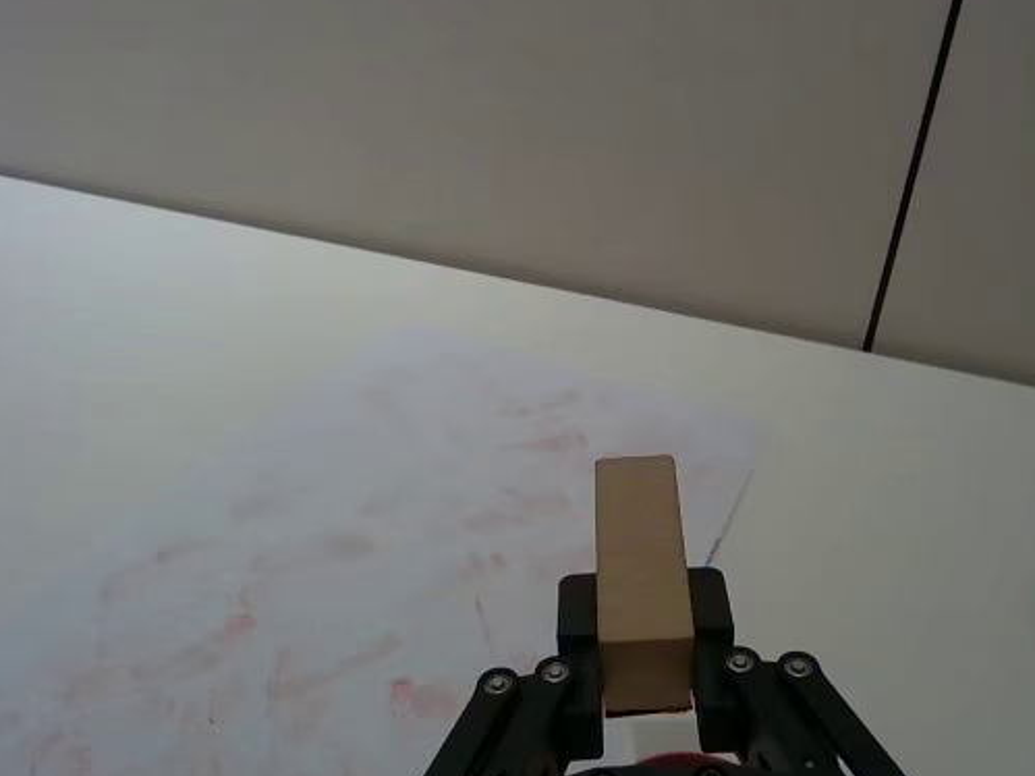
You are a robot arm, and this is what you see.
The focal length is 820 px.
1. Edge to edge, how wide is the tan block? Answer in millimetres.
19 millimeters
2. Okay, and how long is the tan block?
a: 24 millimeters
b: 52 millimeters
b
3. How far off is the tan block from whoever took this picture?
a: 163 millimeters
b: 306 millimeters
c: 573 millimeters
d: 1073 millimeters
a
